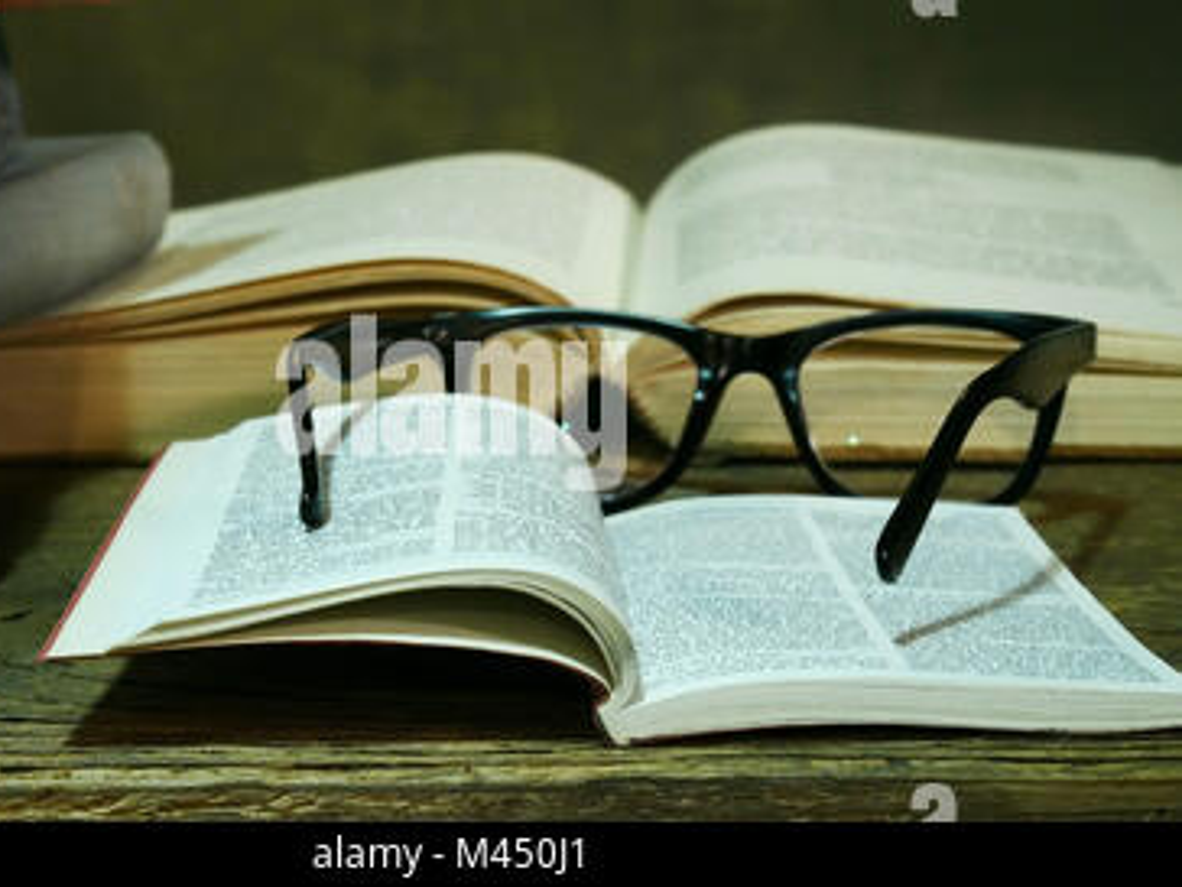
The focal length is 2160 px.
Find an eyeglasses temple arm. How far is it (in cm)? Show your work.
Pixel: (1005, 378)
Edges: (875, 560), (1079, 323)
Size in pixels = √((1079 − 875)² + (560 − 323)²) = 313 px
True size ≈ 5.2 cm
Depth = focal length × true size / size in pixels = 2160 × 5.2 / 313 = 35.9 cm
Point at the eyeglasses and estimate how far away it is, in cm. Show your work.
Pixel: (703, 372)
Edges: (287, 372), (1060, 411)
Size in pixels = √((1060 − 287)² + (411 − 372)²) = 774 px
True size ≈ 14.4 cm
Depth = focal length × true size / size in pixels = 2160 × 14.4 / 774 = 40.2 cm
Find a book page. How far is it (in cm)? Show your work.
Pixel: (404, 225)
Edges: (66, 310), (638, 212)
Size in pixels = √((638 − 66)² + (310 − 212)²) = 580 px
True size ≈ 12.0 cm
Depth = focal length × true size / size in pixels = 2160 × 12.0 / 580 = 44.7 cm
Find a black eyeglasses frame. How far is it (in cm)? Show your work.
Pixel: (729, 365)
Edges: (287, 372), (1060, 404)
Size in pixels = √((1060 − 287)² + (404 − 372)²) = 774 px
True size ≈ 13.4 cm
Depth = focal length × true size / size in pixels = 2160 × 13.4 / 774 = 37.4 cm
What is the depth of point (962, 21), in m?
0.599
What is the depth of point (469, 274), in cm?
40.1
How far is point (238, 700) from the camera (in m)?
0.330
